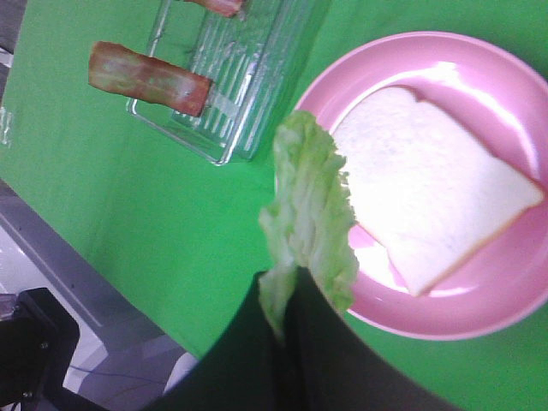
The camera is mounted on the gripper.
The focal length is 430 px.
The depth gap between point x=260, y=367 and the farther point x=510, y=306 is 19.8 centimetres.
The distance between the lens and point x=281, y=64 is 39.2 centimetres.
Measured from the camera, the closer of point x=19, y=297 and point x=367, y=208 is point x=367, y=208.
Going straight from point x=260, y=367 to point x=129, y=35 covers 50.7 centimetres.
The distance between the lens and point x=129, y=35 is 50.3 centimetres.
Point x=439, y=390 is at a depth of 31.0 centimetres.
The distance from point x=510, y=306 to point x=439, y=390 is 8.6 centimetres.
